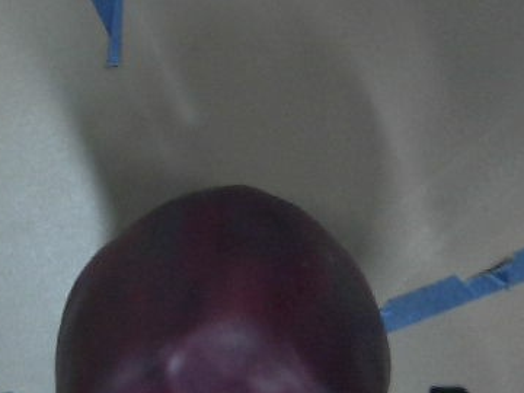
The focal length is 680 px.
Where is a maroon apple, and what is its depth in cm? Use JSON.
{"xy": [224, 361], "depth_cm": 12.2}
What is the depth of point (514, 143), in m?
0.178
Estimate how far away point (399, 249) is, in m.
0.189
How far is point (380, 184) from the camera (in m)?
0.184
